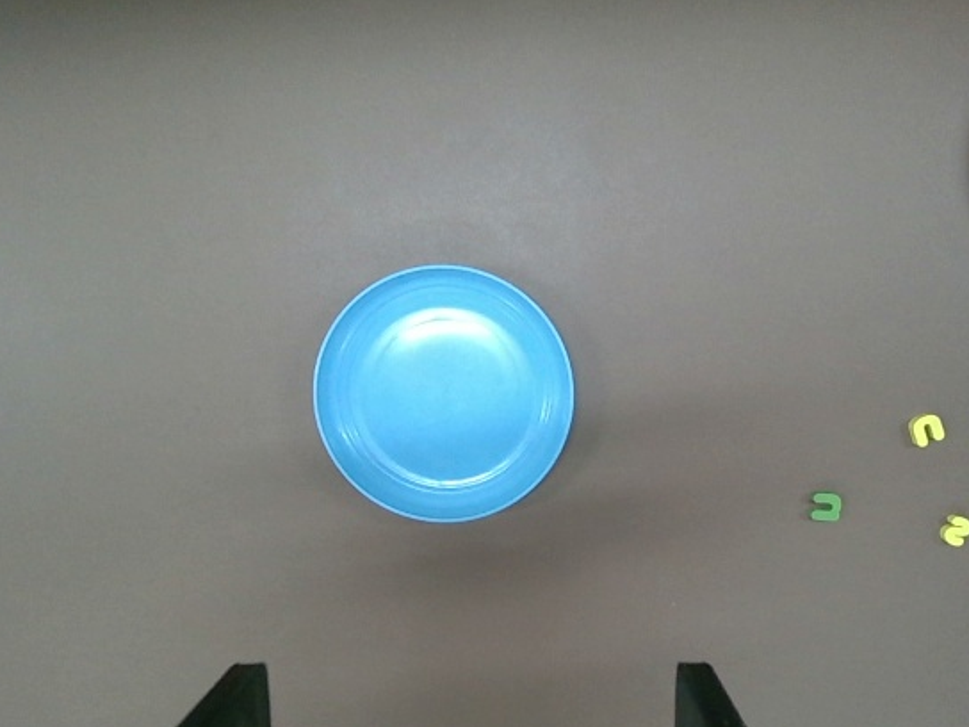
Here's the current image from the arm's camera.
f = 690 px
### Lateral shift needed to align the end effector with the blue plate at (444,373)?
For the blue plate: 4.9 cm to the left.

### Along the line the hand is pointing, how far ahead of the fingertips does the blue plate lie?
Something like 38.5 cm.

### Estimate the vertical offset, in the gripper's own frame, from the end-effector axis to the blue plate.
Go 6.4 cm up.

